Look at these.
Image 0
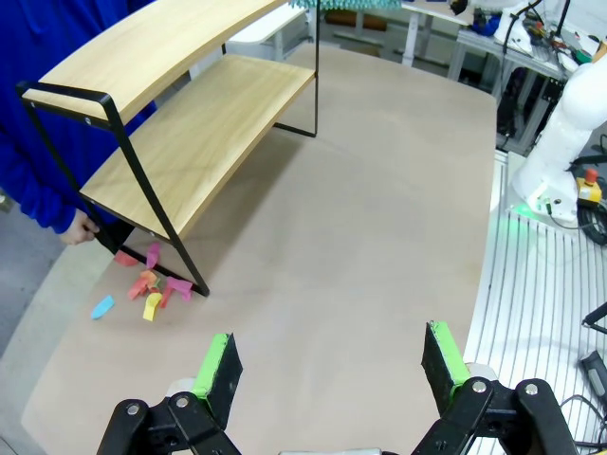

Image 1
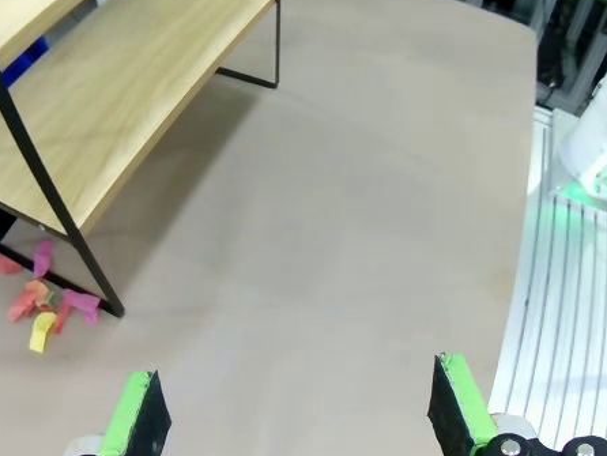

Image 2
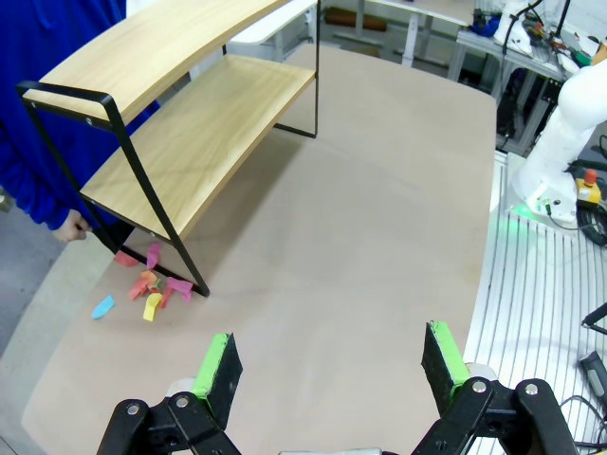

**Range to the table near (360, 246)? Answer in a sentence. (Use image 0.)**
I'd estimate 0.572 meters.

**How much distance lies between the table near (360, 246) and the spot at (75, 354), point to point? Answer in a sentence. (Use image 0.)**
They're about 0.516 meters apart.

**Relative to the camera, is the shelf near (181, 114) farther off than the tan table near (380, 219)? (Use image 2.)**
no

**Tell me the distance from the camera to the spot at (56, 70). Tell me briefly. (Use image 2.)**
About 0.302 meters from the camera.

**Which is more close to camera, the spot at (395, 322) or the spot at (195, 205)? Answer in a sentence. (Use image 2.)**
It looks like the spot at (195, 205) is nearer.

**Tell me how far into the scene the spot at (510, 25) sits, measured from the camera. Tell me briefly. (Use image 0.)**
1.355 meters, roughly.

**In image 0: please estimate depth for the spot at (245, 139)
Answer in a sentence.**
It's about 0.477 meters away.

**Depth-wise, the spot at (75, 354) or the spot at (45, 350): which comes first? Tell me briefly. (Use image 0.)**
Should be the spot at (75, 354).

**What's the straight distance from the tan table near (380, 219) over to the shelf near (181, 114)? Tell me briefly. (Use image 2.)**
0.387 meters

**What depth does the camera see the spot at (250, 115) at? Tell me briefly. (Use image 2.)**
0.512 meters or so.

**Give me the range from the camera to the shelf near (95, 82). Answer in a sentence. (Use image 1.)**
It's about 0.473 meters away.

